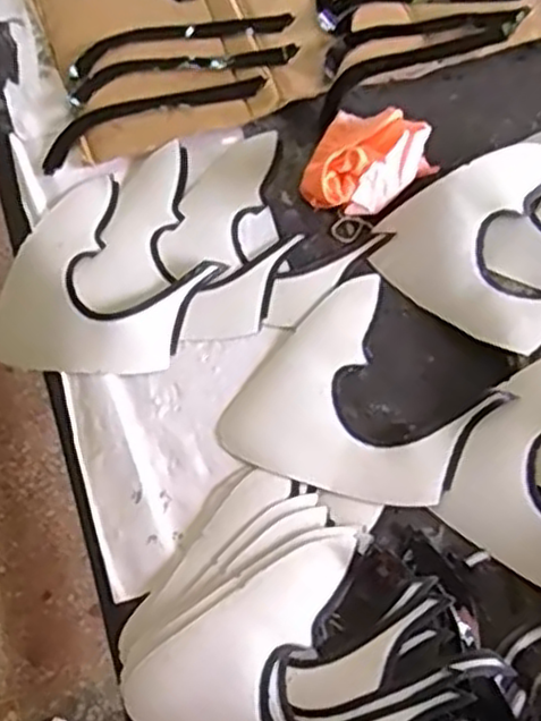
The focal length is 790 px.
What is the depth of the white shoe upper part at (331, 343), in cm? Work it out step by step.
Edges: (381, 280), (221, 447)
Real size ≈ 18.4 cm
Size in pixels = √((381 − 221)² + (447 − 280)²) = 231 px
Distance = focal length × real size / size in pixels = 790 × 18.4 / 231 = 62.9 cm
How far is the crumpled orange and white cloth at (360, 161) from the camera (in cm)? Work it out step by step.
Edges: (304, 169), (438, 169)
Real size ≈ 12.0 cm
Size in pixels = 438 − 304 = 134 px
Distance = focal length × real size / size in pixels = 790 × 12.0 / 134 = 70.7 cm
